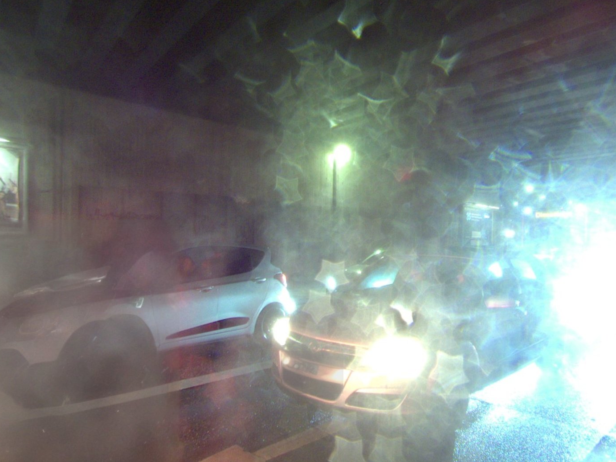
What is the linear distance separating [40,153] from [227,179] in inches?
202

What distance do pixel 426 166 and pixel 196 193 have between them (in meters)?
15.4

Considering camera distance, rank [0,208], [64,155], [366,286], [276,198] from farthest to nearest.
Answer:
[276,198] → [64,155] → [0,208] → [366,286]

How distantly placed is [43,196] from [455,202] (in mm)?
19608

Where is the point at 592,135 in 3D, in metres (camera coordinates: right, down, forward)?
(10.54, -3.41, 17.21)

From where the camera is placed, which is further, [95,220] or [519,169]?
[519,169]

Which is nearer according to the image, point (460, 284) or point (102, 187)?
point (460, 284)

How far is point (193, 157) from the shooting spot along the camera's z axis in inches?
490

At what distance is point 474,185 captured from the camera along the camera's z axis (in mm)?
25096

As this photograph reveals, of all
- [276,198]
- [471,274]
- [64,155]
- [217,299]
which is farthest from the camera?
[276,198]

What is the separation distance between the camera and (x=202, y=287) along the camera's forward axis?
18.1 ft

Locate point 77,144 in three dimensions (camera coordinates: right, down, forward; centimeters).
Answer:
(-546, -197, 1021)

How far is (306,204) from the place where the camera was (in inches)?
619

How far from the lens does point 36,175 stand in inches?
378

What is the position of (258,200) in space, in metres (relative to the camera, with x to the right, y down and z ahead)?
(-1.61, -0.95, 14.16)

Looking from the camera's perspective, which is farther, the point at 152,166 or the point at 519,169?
the point at 519,169

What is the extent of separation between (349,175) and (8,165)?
1157 centimetres

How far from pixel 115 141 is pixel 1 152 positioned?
8.35 feet

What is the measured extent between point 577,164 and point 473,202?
5017 mm

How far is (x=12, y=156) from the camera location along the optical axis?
9.15 m

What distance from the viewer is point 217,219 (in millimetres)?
13067

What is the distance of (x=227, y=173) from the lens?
13.3 m

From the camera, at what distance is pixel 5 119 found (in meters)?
9.15
